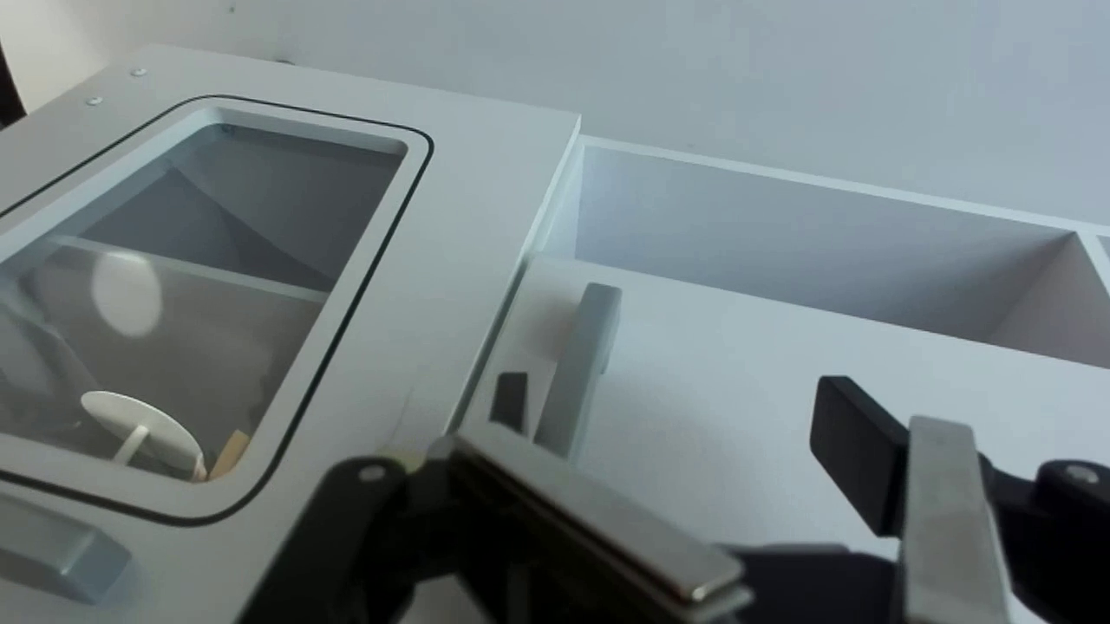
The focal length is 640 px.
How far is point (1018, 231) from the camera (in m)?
0.309
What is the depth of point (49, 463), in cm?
17.8
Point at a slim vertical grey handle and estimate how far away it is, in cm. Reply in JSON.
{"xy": [584, 360], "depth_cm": 20.2}
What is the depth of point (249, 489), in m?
0.177
